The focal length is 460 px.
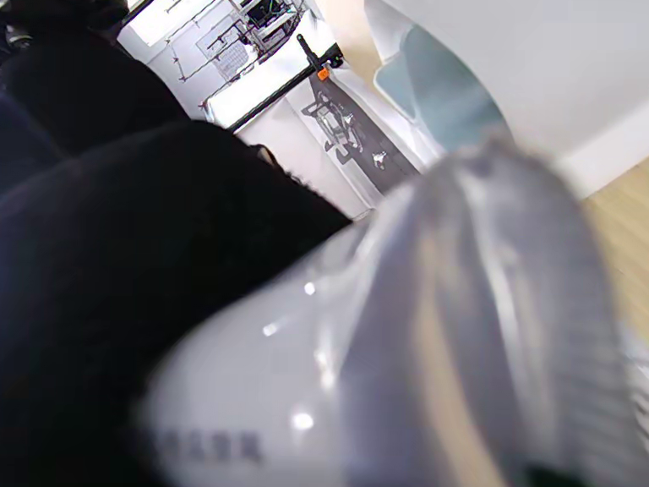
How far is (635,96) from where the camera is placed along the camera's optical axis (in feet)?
0.420

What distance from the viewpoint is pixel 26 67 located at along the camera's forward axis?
158 millimetres

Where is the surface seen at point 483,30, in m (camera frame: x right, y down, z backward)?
(0.043, -0.058, -0.128)

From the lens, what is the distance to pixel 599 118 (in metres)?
0.127

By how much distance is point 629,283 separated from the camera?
1.402ft

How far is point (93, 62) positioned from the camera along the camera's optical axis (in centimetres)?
17.8

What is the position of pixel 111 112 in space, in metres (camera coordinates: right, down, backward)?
(-0.084, -0.052, -0.176)

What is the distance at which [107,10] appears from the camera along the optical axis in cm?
18.0

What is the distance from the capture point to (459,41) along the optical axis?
5.02 inches

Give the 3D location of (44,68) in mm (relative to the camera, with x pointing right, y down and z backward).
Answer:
(-104, -65, -162)

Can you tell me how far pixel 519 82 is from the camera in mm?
125

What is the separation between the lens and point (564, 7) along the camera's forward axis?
0.427 feet
